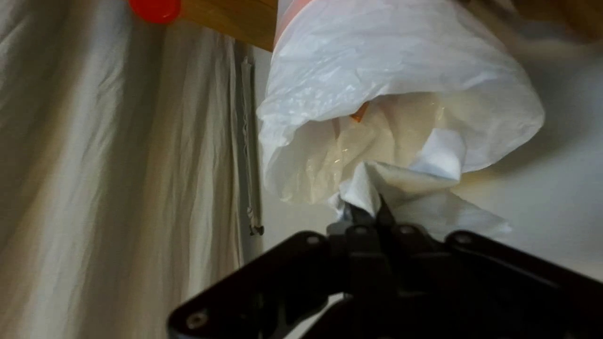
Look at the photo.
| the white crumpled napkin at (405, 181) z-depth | 16.3 cm. |
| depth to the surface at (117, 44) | 92.4 cm. |
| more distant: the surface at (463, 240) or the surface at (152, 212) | The surface at (152, 212). |
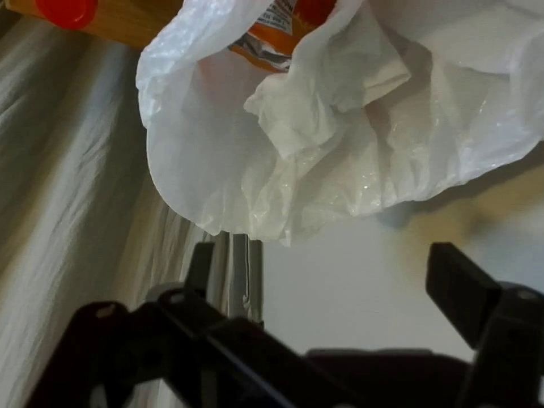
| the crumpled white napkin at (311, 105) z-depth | 29.9 cm. |
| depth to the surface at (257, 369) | 8.2 cm. |
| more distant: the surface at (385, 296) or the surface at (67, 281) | The surface at (67, 281). |
